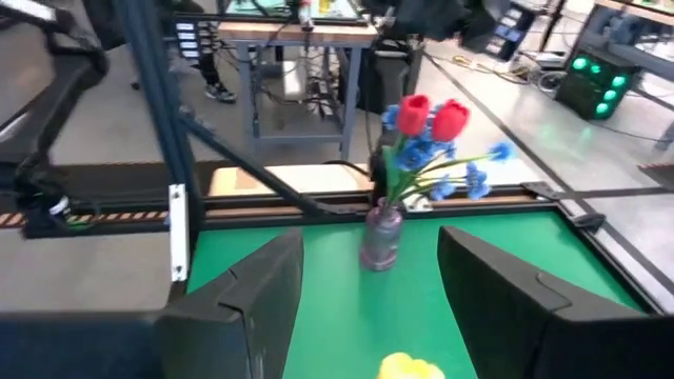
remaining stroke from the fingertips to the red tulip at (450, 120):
243 mm.
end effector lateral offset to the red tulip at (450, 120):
102 mm right.
